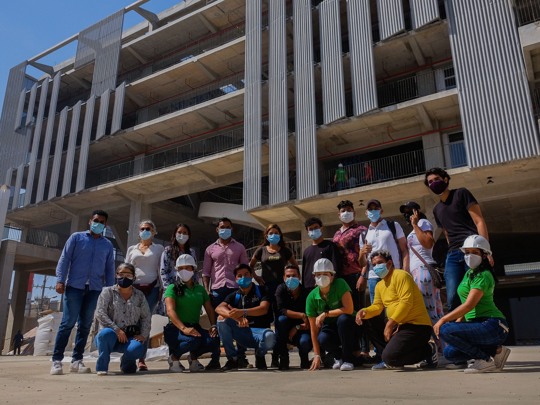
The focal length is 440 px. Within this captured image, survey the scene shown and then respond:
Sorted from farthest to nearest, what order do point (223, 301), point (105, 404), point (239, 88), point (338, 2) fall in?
point (239, 88) → point (338, 2) → point (223, 301) → point (105, 404)

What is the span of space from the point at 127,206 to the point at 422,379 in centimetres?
2369

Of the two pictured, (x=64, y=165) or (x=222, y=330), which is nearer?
(x=222, y=330)

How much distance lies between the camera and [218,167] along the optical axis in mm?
20849

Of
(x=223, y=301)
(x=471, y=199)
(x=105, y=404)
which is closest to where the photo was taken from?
(x=105, y=404)

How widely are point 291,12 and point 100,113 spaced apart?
38.0 ft

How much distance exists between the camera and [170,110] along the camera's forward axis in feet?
81.5

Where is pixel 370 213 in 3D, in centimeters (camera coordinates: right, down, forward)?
(136, 15, 590)

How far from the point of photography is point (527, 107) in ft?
42.5

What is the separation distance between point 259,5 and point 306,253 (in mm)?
17815

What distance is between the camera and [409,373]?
4.01 meters

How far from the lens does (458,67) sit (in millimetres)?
14456

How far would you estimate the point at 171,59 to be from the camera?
25009 mm

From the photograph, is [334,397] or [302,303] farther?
[302,303]

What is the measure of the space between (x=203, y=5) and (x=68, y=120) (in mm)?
10622

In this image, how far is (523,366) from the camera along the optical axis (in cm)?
429

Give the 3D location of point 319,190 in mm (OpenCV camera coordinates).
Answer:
(2004, -486, 17650)

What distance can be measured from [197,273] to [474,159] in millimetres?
10695

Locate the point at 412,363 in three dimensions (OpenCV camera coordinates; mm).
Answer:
(1478, 1667, 4504)

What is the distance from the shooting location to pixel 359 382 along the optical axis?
339 centimetres

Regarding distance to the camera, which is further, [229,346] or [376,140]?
[376,140]

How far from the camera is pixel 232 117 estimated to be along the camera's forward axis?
2273cm

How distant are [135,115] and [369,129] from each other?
14.1m
